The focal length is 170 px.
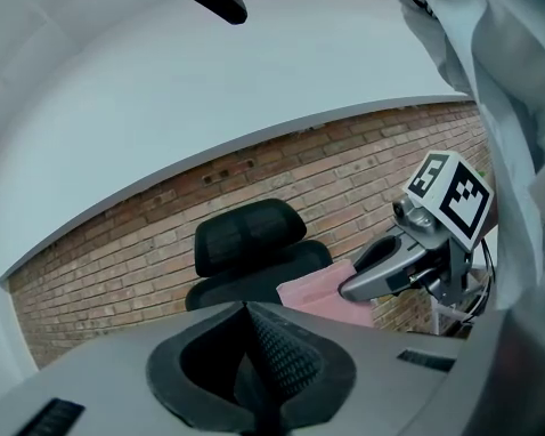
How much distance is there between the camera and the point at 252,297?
0.549 metres

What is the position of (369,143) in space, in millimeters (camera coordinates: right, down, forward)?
(505, -373, 807)

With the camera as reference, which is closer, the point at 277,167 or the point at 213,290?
the point at 213,290

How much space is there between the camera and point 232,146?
0.639 meters

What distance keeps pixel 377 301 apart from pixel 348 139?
0.775 meters

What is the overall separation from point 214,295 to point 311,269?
356mm

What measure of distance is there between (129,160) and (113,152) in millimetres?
120

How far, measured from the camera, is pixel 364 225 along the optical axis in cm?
75.6

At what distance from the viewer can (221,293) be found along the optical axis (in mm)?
534

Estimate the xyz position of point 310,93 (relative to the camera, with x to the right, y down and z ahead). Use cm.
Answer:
(17.9, -52.4, 64.4)

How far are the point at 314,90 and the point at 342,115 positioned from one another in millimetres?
176

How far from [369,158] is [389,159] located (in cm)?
12.5

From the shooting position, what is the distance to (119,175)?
53.0 centimetres

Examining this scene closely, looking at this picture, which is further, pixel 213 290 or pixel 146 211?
pixel 146 211

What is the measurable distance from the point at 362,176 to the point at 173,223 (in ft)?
2.910

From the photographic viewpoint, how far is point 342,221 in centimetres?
74.7

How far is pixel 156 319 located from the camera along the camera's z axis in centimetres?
61.8

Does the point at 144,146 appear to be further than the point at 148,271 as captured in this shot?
No

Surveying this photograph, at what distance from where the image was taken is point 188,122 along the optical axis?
581mm

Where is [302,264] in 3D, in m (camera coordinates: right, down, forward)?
(0.113, 0.169, 0.628)

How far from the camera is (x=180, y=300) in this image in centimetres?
64.2
